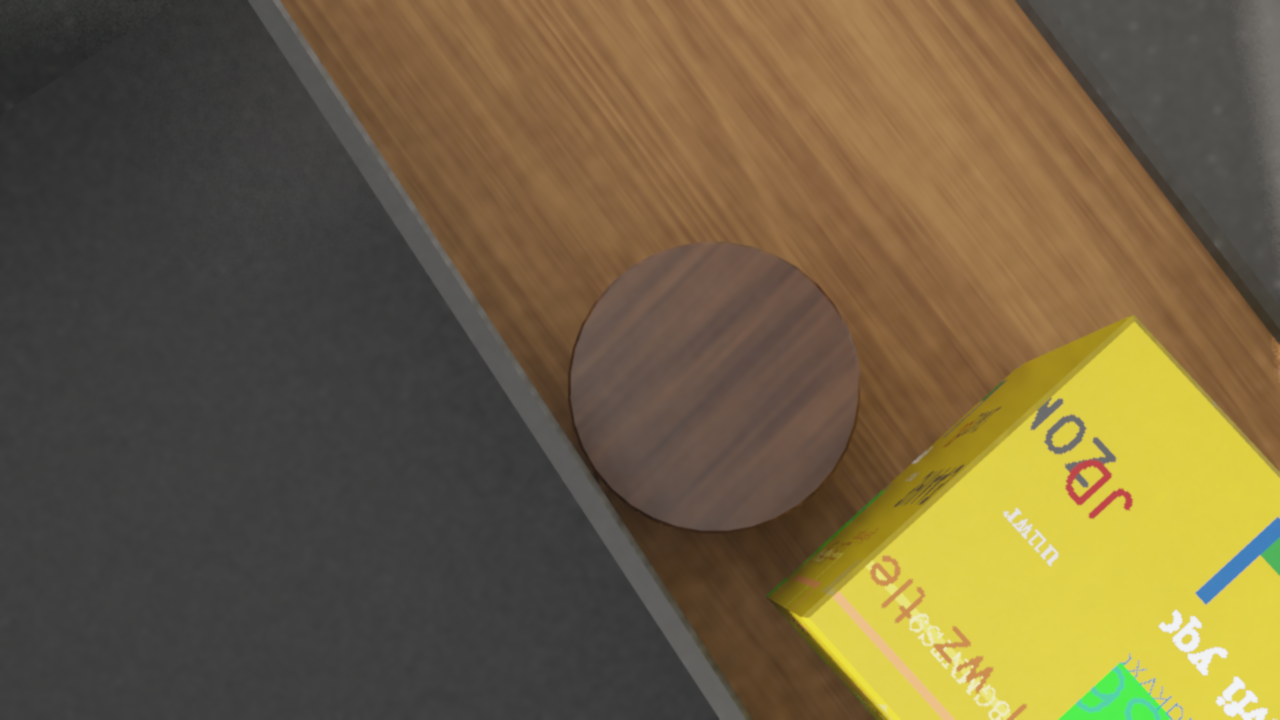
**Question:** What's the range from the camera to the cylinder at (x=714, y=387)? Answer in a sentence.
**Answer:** From the lens, the cylinder at (x=714, y=387) is about 0.35 meters away.

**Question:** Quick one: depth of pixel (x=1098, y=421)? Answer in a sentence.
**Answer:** The distance from the camera to pixel (x=1098, y=421) is 0.29 meters.

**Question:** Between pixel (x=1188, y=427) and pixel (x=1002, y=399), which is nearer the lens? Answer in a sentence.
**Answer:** Looking at pixel (x=1002, y=399) and pixel (x=1188, y=427), the camera sits closer to pixel (x=1188, y=427).

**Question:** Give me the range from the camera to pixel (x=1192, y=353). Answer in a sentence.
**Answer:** From where the picture was taken, pixel (x=1192, y=353) is about 0.38 meters away.

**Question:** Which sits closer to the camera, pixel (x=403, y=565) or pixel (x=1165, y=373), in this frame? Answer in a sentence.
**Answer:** In this photo, of pixel (x=403, y=565) and pixel (x=1165, y=373), the one closer to the camera is pixel (x=1165, y=373).

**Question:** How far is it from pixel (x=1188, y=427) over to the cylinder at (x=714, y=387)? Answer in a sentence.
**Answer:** A string stretched from pixel (x=1188, y=427) to the cylinder at (x=714, y=387) would measure 0.09 meters.

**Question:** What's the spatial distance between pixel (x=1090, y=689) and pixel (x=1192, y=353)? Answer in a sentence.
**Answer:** In the real scene, pixel (x=1090, y=689) and pixel (x=1192, y=353) are separated by 0.11 meters, point to point.

